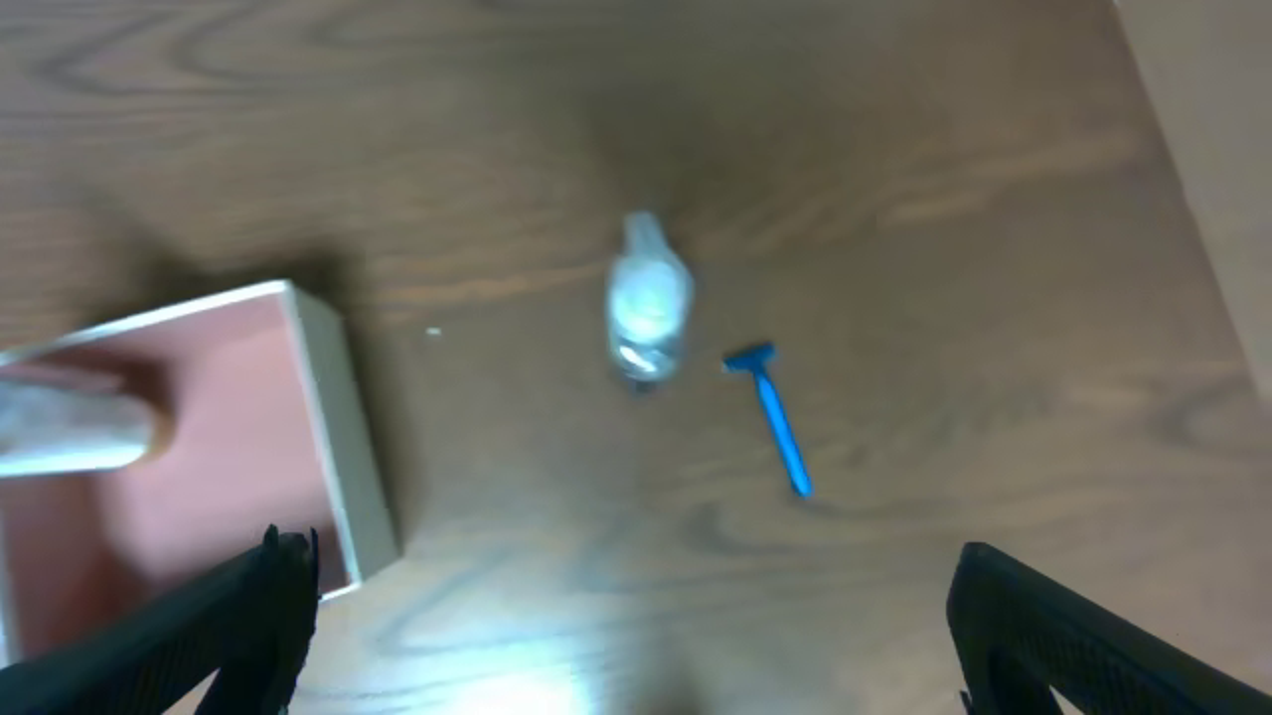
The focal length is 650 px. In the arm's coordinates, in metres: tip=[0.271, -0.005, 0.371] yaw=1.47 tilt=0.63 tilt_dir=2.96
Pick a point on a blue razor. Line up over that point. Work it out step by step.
Blue razor: at (748, 360)
Where the gripper would land: (598, 505)
Offset right in the image ≈ 0.112 m
Offset up in the image ≈ 0.109 m
Image right, in the arm's axes = (cos(yaw), sin(yaw)) = (cos(1.47), sin(1.47)) = (0.101, 0.995)
Image up, in the arm's axes = (-sin(yaw), cos(yaw)) = (-0.995, 0.101)
Move = offset right × image right + offset up × image up = 0.112 × (0.101, 0.995) + 0.109 × (-0.995, 0.101) = (-0.097, 0.122) m
New position = tip + move = (0.271, -0.005) + (-0.097, 0.122) = (0.174, 0.117) m
Distance to move = √((-0.097)² + 0.122²) = 0.156 m
Lined up before the move (within 0.02 m)? 0.156 ≥ 0.02, so no
